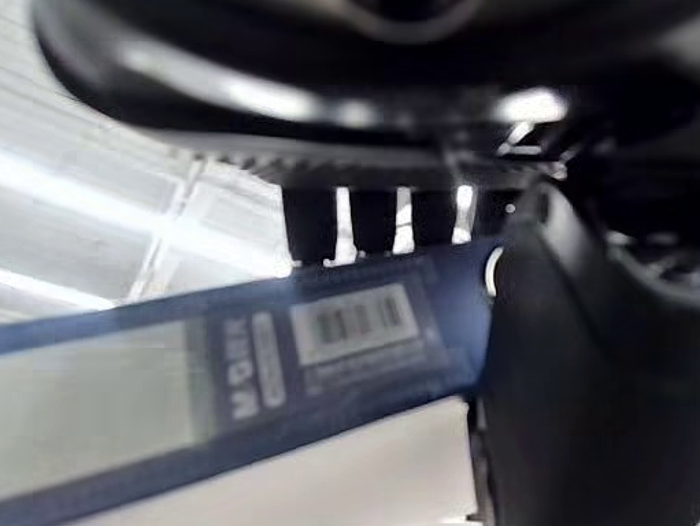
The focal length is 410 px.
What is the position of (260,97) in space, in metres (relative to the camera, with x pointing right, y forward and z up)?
(-0.010, 0.051, 0.020)

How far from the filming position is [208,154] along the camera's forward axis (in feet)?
0.196

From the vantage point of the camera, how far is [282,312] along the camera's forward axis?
3.29 inches

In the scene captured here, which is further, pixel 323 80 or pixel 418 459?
pixel 418 459

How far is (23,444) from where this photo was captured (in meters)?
0.073

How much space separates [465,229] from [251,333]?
56 millimetres

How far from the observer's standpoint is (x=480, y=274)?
86 mm

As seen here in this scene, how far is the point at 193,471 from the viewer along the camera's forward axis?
2.80 inches

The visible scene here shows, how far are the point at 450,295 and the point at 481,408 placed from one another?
23 mm

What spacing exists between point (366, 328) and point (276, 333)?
0.018 meters

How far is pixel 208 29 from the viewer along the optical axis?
0.152 feet

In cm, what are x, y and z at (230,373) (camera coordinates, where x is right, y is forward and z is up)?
(-2.2, 7.8, -2.1)

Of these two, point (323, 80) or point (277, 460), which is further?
point (277, 460)

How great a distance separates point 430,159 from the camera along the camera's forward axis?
60mm

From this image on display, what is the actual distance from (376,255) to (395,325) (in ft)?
0.059

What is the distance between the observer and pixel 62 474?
71 millimetres

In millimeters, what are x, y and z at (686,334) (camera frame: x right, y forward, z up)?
(34, 37, -7)

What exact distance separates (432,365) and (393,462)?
0.023 metres

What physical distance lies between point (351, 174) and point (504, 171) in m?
0.024

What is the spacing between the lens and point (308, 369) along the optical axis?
79mm
